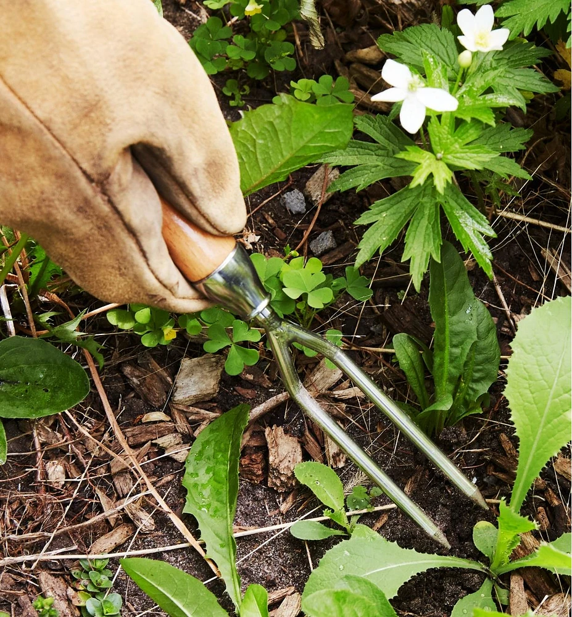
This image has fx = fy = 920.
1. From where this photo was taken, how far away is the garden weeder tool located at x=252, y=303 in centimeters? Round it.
About 39 centimetres
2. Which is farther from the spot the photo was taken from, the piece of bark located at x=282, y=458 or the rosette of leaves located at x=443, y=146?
The piece of bark
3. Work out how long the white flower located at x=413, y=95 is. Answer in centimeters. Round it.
About 4 centimetres
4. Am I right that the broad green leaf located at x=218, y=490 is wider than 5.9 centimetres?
No
